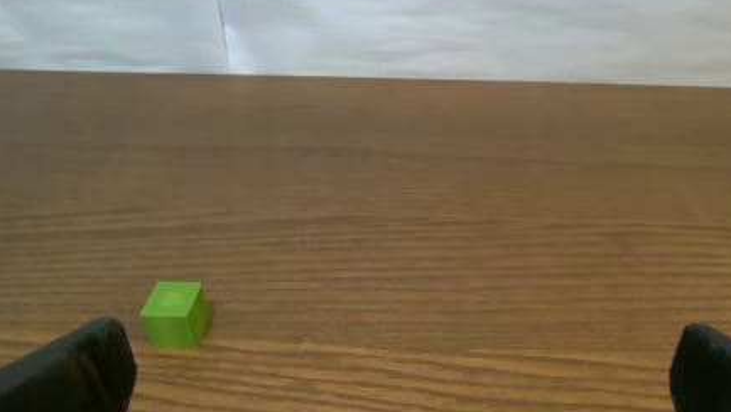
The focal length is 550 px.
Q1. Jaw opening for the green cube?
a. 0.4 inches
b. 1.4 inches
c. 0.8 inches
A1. b

